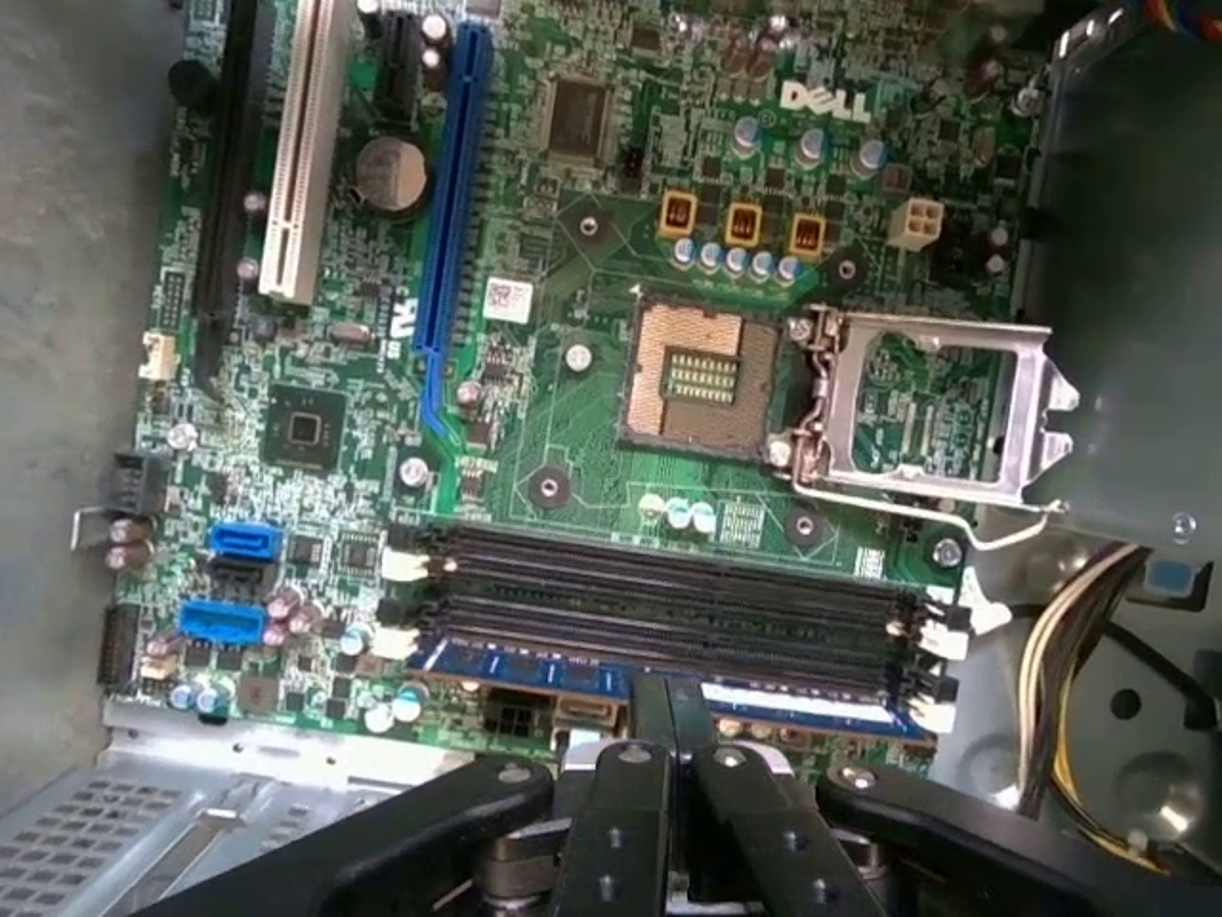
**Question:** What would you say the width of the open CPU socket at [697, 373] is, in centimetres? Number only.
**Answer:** 4

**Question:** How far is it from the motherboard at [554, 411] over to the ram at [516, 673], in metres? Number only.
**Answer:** 0.07

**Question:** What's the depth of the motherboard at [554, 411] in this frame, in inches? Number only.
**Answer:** 9

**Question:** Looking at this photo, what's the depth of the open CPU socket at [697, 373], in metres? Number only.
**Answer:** 0.22

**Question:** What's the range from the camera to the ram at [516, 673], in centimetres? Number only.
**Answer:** 20

